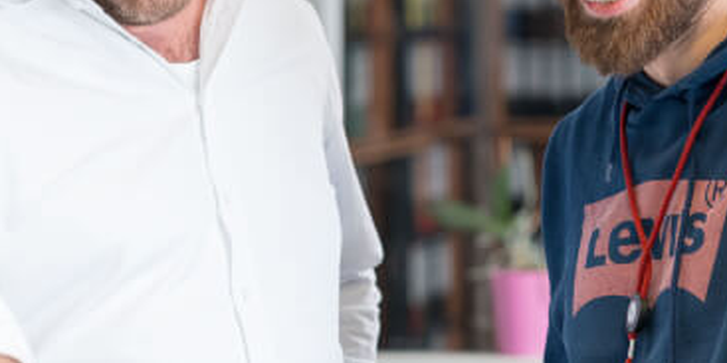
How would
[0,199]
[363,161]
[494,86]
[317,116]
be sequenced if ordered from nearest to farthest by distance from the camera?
[0,199] → [317,116] → [363,161] → [494,86]

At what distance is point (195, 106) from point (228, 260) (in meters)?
0.15

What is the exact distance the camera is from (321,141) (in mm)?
1658

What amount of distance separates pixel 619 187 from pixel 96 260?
1.52 feet

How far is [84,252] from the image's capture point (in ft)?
4.57

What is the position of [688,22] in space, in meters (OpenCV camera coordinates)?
(0.26, -0.13, 1.24)

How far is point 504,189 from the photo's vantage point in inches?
161

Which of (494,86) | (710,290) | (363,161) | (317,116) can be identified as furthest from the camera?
(494,86)

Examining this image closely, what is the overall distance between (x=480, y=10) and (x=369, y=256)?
402 cm

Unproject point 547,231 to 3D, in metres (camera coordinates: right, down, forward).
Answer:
(0.18, 0.05, 1.55)

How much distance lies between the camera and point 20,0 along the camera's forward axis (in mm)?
1431

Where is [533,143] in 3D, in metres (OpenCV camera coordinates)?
(0.62, -0.14, 5.72)

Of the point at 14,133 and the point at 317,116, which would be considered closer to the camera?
the point at 14,133

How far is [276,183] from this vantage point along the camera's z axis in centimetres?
154

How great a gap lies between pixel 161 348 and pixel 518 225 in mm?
2680

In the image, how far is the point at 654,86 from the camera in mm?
1295

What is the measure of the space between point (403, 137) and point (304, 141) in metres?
3.70

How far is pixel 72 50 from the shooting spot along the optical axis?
1449mm

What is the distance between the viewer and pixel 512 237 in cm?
403

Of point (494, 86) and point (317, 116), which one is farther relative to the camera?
point (494, 86)

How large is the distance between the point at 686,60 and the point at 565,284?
26cm

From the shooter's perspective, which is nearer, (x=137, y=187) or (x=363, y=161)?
(x=137, y=187)

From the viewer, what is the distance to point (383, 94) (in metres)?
5.22
